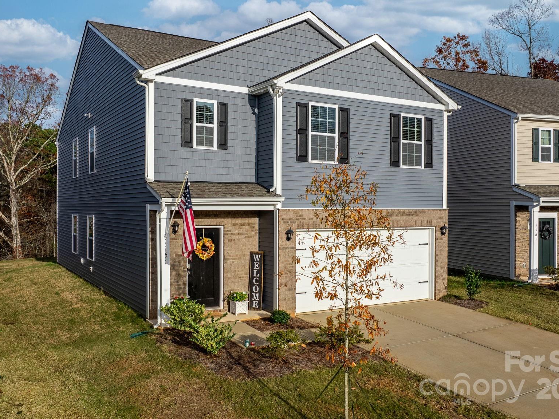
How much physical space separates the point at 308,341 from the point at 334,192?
459cm

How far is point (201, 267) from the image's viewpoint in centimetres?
1180

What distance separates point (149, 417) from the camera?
6411 millimetres

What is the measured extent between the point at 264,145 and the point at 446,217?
623cm

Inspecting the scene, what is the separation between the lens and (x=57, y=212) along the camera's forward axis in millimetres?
21030

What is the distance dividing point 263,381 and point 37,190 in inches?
1021

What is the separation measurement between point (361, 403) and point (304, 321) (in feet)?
15.6

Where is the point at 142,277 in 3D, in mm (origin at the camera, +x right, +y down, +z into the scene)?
(-3313, 1659, 11494)

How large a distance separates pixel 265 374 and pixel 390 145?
26.4 feet

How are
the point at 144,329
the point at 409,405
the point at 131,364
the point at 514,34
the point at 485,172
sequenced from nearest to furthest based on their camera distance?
the point at 409,405 → the point at 131,364 → the point at 144,329 → the point at 485,172 → the point at 514,34

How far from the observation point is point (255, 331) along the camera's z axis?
34.7 feet

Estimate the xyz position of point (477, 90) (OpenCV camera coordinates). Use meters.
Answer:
(7.77, -4.68, 19.43)

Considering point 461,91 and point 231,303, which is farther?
point 461,91

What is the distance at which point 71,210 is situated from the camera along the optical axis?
18654 millimetres

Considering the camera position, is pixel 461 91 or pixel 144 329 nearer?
pixel 144 329

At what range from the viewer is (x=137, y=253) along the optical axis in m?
11.8

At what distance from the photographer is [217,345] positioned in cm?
883

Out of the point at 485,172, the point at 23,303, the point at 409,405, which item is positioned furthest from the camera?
the point at 485,172

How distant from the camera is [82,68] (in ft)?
55.6

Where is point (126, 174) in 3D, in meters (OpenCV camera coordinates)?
(-4.05, -0.92, 12.54)

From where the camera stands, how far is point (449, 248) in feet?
66.3

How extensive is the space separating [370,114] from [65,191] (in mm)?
13153

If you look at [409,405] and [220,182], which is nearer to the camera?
[409,405]
